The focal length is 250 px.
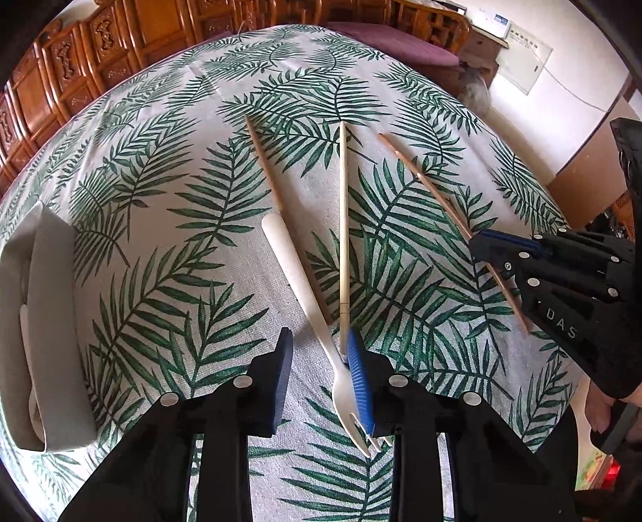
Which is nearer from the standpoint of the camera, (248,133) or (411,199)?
(411,199)

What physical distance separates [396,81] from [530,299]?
1.019ft

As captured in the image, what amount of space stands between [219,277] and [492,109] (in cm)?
180.8

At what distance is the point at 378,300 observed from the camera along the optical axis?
14.0 centimetres

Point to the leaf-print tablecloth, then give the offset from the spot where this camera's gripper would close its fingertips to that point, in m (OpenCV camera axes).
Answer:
[180,200], offset (-0.106, -0.090, 0.030)

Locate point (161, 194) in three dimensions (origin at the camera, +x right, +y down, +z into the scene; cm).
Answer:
(-12.8, -6.3, 16.3)

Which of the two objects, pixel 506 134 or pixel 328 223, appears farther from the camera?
pixel 506 134

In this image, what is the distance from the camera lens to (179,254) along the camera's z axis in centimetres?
14.5

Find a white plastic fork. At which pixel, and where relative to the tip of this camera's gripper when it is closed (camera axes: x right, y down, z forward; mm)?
(304, 297), offset (-9, -22, 5)

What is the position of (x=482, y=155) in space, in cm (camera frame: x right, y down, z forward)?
(17.3, -12.6, 20.0)

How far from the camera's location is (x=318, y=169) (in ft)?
0.572

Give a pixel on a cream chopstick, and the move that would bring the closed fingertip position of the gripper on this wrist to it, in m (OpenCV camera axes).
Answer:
(342, 224), offset (0.014, -0.066, 0.025)

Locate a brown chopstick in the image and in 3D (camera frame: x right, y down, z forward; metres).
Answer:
(264, 169), at (-0.042, -0.078, 0.170)

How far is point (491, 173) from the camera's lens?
7.52 inches

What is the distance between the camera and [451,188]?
0.177 metres

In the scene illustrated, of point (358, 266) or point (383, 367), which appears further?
point (358, 266)

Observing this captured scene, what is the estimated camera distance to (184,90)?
231 millimetres

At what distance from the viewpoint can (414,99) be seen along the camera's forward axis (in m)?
0.231

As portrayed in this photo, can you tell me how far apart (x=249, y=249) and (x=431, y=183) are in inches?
5.82

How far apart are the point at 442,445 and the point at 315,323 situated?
108 millimetres

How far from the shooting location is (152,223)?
15.3 cm

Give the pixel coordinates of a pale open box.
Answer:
(52, 321)
